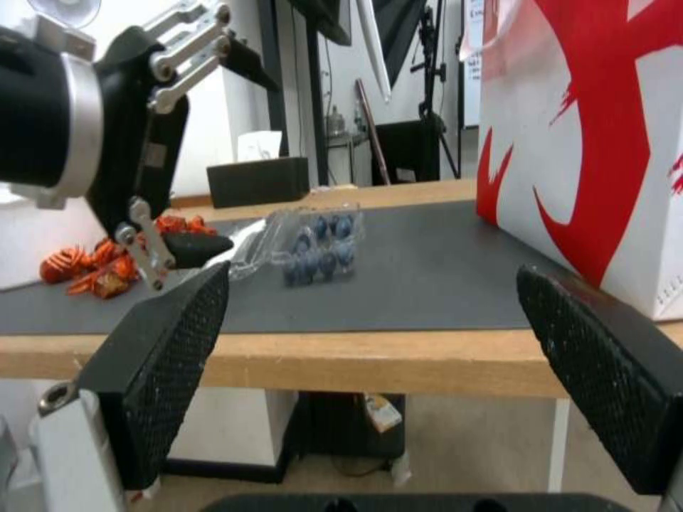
| depth of the surface at (x=245, y=21) | 1016 millimetres |
| the surface at (x=390, y=461) distance from lens | 1178 millimetres |
| the surface at (x=644, y=483) distance from lens | 73 millimetres |
| the surface at (x=210, y=290) → the surface at (x=390, y=461) length | 1208 millimetres |
| more distant: the surface at (x=610, y=367) or the surface at (x=210, y=290) | The surface at (x=210, y=290) |
| direct distance the surface at (x=610, y=367)–the surface at (x=676, y=360) | 11 millimetres |
| the surface at (x=240, y=401) depth | 1138 millimetres |
